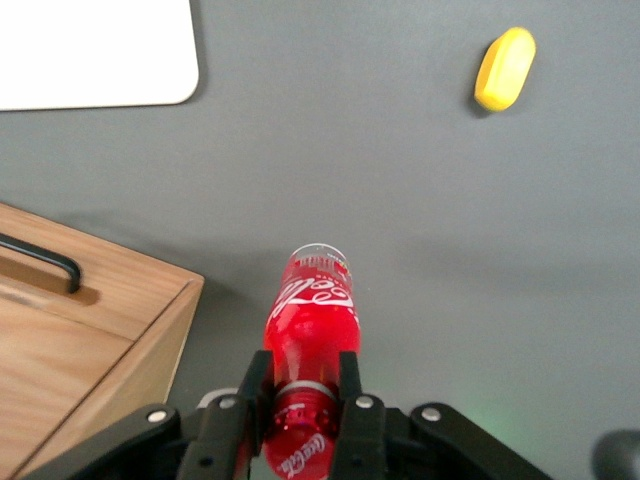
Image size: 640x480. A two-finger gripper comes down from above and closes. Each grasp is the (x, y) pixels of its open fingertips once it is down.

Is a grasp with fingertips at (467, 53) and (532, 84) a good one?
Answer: Yes

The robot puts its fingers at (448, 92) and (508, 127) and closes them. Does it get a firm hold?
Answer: No

